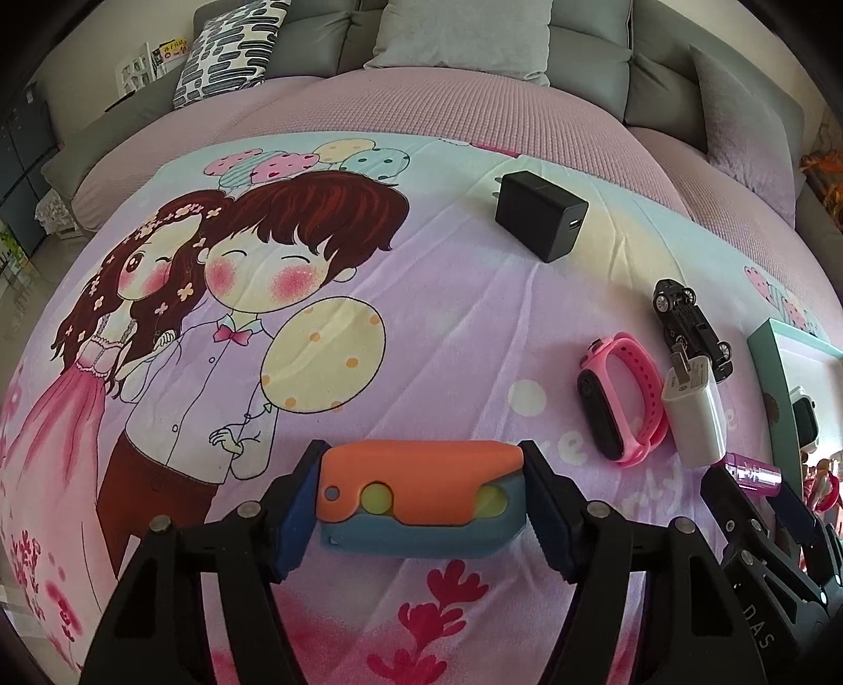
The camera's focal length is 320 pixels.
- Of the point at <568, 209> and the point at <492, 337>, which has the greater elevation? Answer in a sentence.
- Of the point at <568, 209> and the point at <492, 337>, the point at <568, 209> is higher.
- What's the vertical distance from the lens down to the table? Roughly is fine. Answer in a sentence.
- The lens's height over the table is 0.13 meters.
